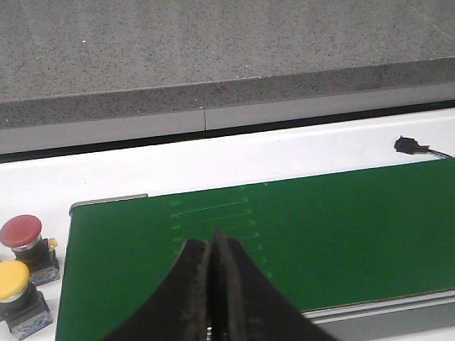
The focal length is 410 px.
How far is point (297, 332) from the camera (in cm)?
7.1
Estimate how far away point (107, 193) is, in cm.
52.7
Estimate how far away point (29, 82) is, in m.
0.547
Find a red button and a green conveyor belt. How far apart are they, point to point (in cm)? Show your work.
Red button: at (22, 229), depth ≈ 39.4 cm
Green conveyor belt: at (354, 236), depth ≈ 38.1 cm
Gap in the image plane ≈ 31.2 cm
Depth gap = 39.4 - 38.1 = 1.3 cm
Straight-line distance = √(gap in the image plane² + depth gap²) = √(31.2² + 1.3²) = 31.2 cm
